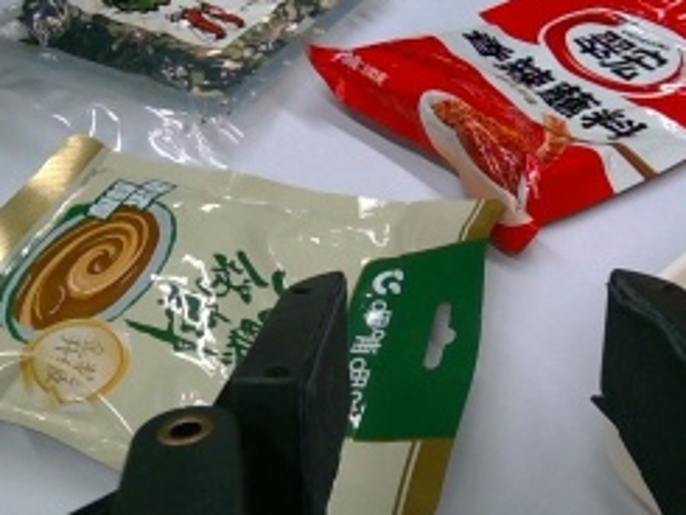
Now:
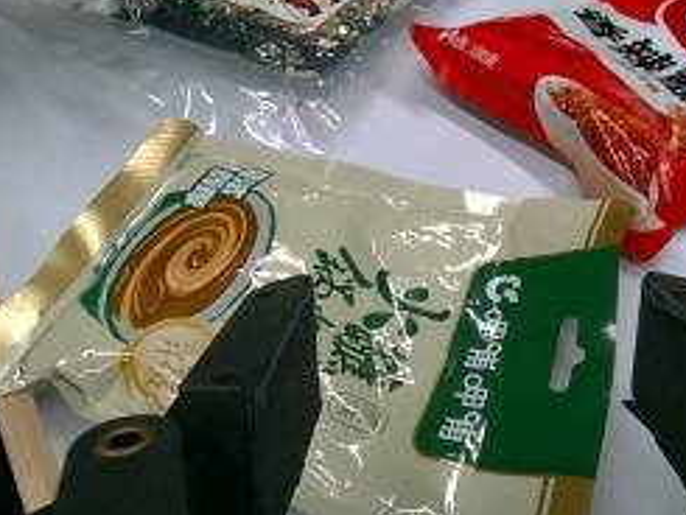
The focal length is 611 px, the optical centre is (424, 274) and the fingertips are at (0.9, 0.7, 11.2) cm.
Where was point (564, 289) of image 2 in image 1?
[440, 279]
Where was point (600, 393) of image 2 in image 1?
[466, 367]
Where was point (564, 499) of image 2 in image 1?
[426, 458]
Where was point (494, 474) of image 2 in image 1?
[371, 442]
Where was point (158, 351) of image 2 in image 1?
[57, 349]
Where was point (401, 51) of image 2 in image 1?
[304, 71]
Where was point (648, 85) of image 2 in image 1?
[526, 98]
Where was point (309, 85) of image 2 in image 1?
[213, 103]
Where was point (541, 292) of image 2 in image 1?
[421, 283]
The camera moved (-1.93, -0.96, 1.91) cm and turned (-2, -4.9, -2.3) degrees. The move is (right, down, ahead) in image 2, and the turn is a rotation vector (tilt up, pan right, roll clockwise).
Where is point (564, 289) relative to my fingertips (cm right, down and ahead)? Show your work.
Match in image 1: (440, 279)
Lens distortion: small
Corrected for the turn = (440, 279) rotated by (2, 4.9, 2.3) degrees = (493, 259)
Disparity in x = 493 − 564 = -71 px
Pixels from centre = 493 − 424 = 69 px
Depth = (focal length × move right − pixels from centre × move ahead) / disparity = (611 × (-1.93) − 69 × 1.91) / (-71) = (-1179.23 − 131.79) / (-71) = -1311.02 / (-71) = 18.5 cm
Right of the camera = (x − centre x) × depth / focal length = (564 − 424) × 18.5 / 611 = 4.2 cm
Down from the camera = (y − centre y) × depth / focal length = (289 − 274) × 18.5 / 611 = 0.5 cm
From the fingertips = (right, down, depth) − fingertips = (4.2, 0.5, 18.5) − (0.9, 0.7, 11.2) = (3.3, -0.2, 7.3) cm
Is that point where the fingertips would close? no
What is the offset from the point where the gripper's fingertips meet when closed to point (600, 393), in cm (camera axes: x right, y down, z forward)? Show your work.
Match in image 1: (466, 367)
Lens distortion: small
Corrected for the turn = (466, 367) rotated by (2, 4.9, 2.3) degrees = (515, 349)
Disparity in x = 515 − 600 = -85 px
Pixels from centre = 515 − 424 = 91 px
Depth = (focal length × move right − pixels from centre × move ahead) / disparity = (611 × (-1.93) − 91 × 1.91) / (-85) = (-1179.23 − 173.81) / (-85) = -1353.04 / (-85) = 15.9 cm
Right of the camera = (x − centre x) × depth / focal length = (600 − 424) × 15.9 / 611 = 4.6 cm
Down from the camera = (y − centre y) × depth / focal length = (393 − 274) × 15.9 / 611 = 3.1 cm
From the fingertips = (right, down, depth) − fingertips = (4.6, 3.1, 15.9) − (0.9, 0.7, 11.2) = (3.7, 2.4, 4.7) cm
Is that point where the fingertips would close? no
